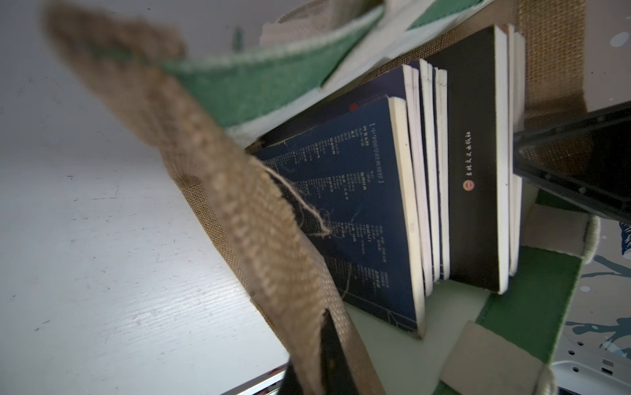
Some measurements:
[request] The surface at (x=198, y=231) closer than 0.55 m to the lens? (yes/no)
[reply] yes
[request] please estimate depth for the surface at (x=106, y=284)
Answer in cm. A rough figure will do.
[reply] 20
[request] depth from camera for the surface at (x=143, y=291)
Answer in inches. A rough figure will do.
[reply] 8
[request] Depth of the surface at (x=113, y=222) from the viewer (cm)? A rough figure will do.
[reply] 20
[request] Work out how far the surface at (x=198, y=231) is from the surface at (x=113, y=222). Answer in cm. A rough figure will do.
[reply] 7
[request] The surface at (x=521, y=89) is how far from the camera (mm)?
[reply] 147
